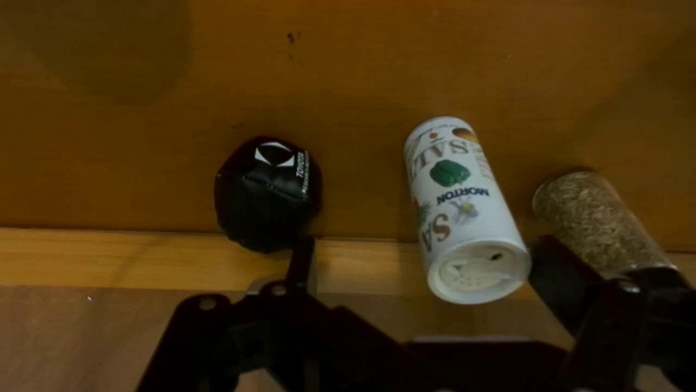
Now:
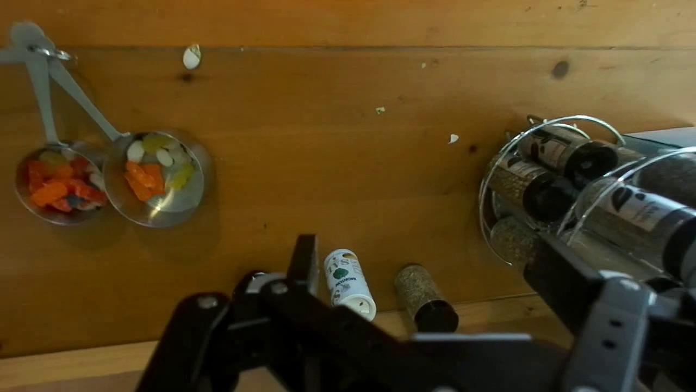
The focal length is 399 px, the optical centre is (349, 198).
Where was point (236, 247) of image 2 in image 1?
[226, 80]
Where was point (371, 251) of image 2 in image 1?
[509, 132]
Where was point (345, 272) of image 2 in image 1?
[460, 172]
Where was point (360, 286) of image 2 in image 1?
[498, 213]
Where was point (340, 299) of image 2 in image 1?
[451, 242]
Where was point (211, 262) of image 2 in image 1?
[175, 104]
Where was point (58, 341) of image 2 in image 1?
out of view
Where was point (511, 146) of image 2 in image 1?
out of view
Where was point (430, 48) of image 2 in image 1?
out of view
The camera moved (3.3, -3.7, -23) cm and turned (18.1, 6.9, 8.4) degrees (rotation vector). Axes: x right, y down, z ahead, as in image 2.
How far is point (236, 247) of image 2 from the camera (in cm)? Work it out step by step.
Same point in image 1: (226, 80)
Lens distortion: small
Corrected for the turn = (226, 80) rotated by (-18.1, -6.9, -8.4) degrees = (169, 229)
Shift in x = 169 - 236 = -67 px
Pixels from centre = 169 - 349 = -180 px
Depth = (focal length * move right - pixels from centre * move ahead) / shift = (399 * 3.3 - (-180) * (-23)) / (-67) = (1316.7 - 4140) / (-67) = -2823.3 / (-67) = 42.1 cm
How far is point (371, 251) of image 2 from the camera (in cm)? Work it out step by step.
Same point in image 1: (509, 132)
Lens distortion: small
Corrected for the turn = (509, 132) rotated by (-18.1, -6.9, -8.4) degrees = (452, 241)
Shift in x = 452 - 371 = 81 px
Pixels from centre = 452 - 349 = 103 px
Depth = (focal length * move right - pixels from centre * move ahead) / shift = (399 * 3.3 - 103 * (-23)) / 81 = (1316.7 - (-2369)) / 81 = 3685.7 / 81 = 45.5 cm
